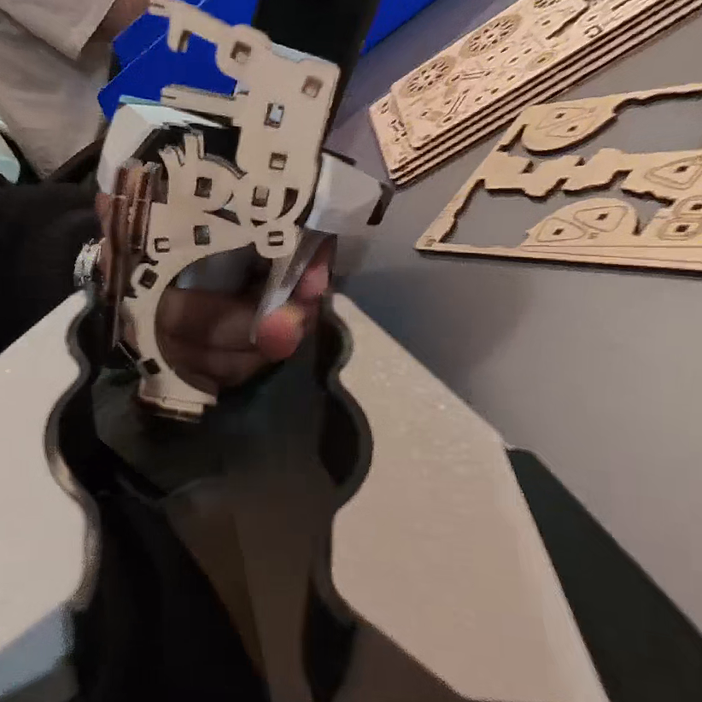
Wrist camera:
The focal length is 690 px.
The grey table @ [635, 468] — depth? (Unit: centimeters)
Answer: About 19.6 centimeters
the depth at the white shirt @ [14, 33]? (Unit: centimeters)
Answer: About 104.3 centimeters
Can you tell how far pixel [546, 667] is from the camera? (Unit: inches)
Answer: About 2.8 inches
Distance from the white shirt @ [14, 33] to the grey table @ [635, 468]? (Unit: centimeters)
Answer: About 118.9 centimeters
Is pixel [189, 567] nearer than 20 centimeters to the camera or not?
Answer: No
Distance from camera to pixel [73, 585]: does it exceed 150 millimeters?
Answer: No
